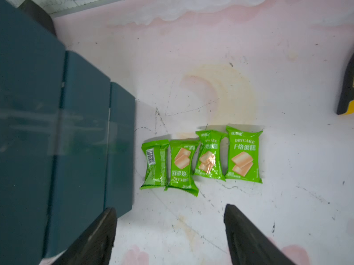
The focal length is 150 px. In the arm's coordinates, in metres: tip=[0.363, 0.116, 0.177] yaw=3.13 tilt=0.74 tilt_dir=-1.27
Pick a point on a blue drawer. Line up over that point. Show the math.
Blue drawer: pixel (119, 142)
Going straight down, the gripper lands at: (195, 187)
Offset right in the image ≈ -0.118 m
Offset up in the image ≈ 0.065 m
Image right, in the arm's axes = (cos(yaw), sin(yaw)) = (cos(3.13), sin(3.13)) = (-1.000, 0.012)
Image up, in the arm's axes = (-sin(yaw), cos(yaw)) = (-0.012, -1.000)
Move = offset right × image right + offset up × image up = -0.118 × (-1.000, 0.012) + 0.065 × (-0.012, -1.000) = (0.117, -0.066) m
Target = tip + move = (0.363, 0.116) + (0.117, -0.066) = (0.480, 0.050) m
Length of the move = √(0.117² + (-0.066)²) = 0.134 m
Lined up to begin with (within 0.02 m)? 0.134 ≥ 0.02, so no
